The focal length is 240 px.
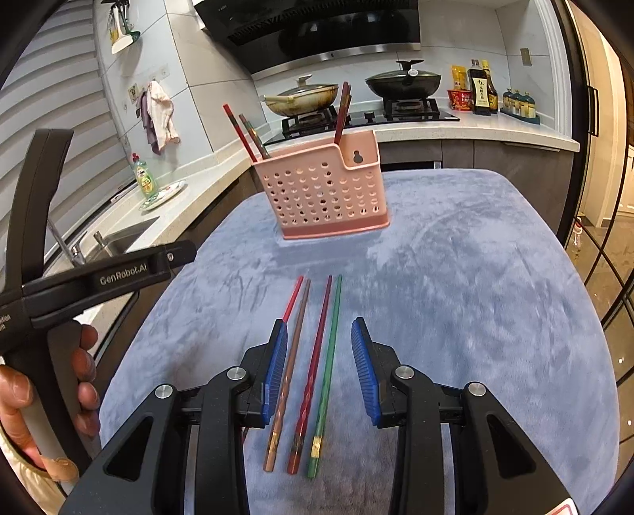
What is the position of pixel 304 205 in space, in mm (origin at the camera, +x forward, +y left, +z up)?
(371, 22, 93)

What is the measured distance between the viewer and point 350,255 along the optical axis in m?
0.344

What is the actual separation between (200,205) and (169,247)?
1.675 ft

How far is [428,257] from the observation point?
29.8cm

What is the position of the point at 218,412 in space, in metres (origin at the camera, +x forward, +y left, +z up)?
(0.060, 0.030, -0.044)

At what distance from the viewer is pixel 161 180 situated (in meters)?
0.924

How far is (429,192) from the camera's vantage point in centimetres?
42.2

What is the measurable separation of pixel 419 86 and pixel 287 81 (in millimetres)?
742

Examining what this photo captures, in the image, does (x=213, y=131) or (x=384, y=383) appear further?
(x=213, y=131)

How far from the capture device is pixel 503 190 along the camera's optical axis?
0.372m

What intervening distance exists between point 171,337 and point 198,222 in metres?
0.368

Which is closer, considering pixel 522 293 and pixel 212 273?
pixel 522 293

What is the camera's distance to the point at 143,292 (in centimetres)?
42.0

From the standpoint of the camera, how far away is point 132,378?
26.4cm

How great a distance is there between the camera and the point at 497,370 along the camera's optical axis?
0.165m

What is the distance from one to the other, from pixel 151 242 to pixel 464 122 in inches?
39.97

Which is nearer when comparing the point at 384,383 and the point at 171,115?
the point at 384,383
